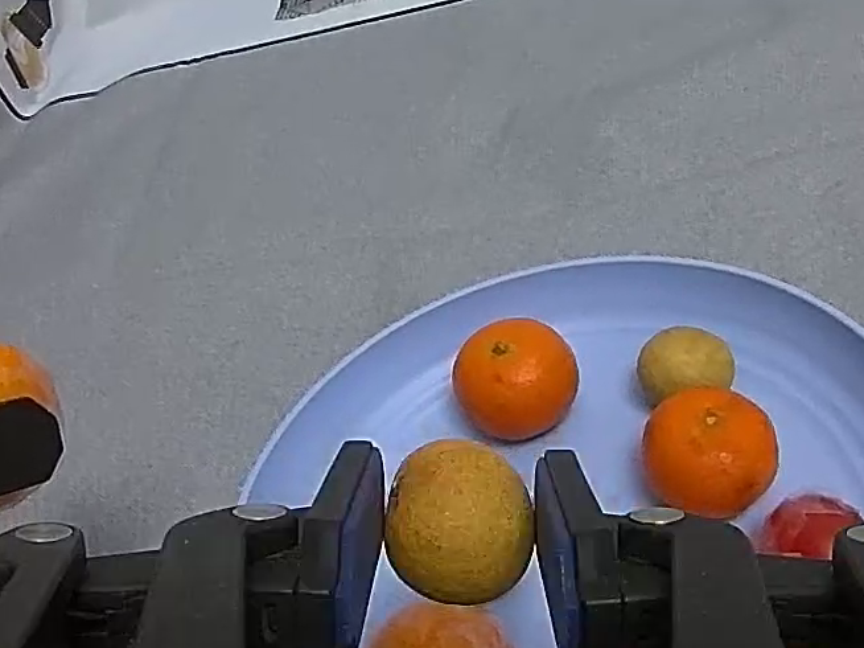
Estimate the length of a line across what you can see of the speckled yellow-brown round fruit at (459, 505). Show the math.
True span ≈ 2.3 cm
Edges: (459, 441), (459, 605)
Apparent span = 605 − 441 = 164 px
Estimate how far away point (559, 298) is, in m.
0.329
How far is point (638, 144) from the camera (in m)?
0.418
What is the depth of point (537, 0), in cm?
54.6
